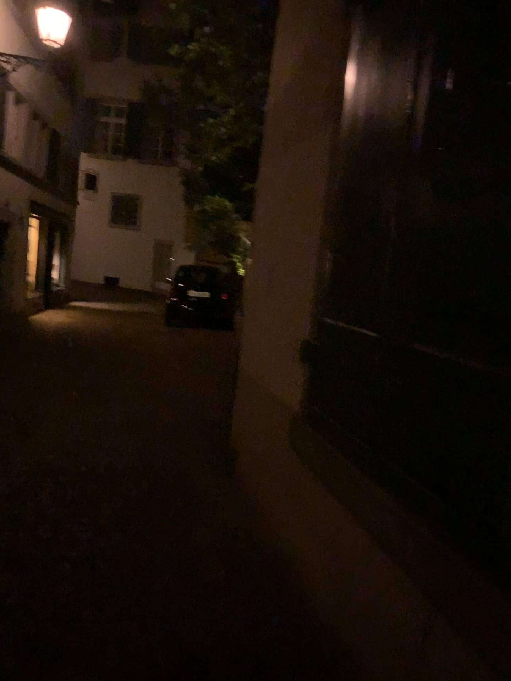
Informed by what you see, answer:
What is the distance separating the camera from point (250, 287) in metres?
3.43

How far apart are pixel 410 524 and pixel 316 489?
74cm

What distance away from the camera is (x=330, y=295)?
2.46 meters

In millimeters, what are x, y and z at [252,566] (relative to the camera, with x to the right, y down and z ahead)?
(-9, 1205, 2916)

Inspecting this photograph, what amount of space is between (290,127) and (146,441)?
2914mm

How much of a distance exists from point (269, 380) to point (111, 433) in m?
2.36

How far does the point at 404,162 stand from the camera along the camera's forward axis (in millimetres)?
1854

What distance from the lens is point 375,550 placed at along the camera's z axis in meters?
1.85

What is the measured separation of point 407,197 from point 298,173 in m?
1.25

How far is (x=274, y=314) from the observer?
10.3ft

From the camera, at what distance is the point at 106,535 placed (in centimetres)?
314

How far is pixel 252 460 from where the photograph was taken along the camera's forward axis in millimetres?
3246

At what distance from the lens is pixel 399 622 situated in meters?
1.64

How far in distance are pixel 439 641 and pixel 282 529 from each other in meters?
1.34

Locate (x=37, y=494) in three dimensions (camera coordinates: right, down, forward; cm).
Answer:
(-137, 102, 357)

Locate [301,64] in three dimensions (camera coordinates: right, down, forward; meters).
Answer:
(0.24, -1.40, 2.94)

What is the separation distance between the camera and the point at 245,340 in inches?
135
